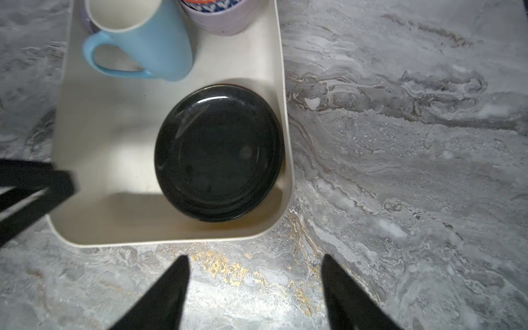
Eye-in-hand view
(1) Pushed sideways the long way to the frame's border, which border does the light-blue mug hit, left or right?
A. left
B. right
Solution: B
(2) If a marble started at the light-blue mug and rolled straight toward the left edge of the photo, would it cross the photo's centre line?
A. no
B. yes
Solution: A
